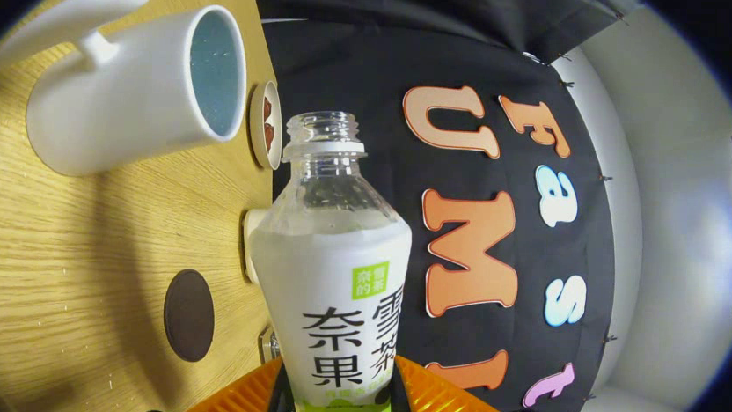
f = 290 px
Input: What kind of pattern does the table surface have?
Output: Wood grain
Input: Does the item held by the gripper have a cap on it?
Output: No, it is uncapped
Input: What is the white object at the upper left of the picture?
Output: A mug
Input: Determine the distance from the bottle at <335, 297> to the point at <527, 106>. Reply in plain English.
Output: Approximately 977 millimeters.
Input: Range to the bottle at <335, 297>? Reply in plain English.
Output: About 81 millimeters from the camera.
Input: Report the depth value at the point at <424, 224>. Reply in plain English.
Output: 637 millimeters or so.
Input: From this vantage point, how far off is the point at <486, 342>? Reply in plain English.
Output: I'd say 599 millimeters.
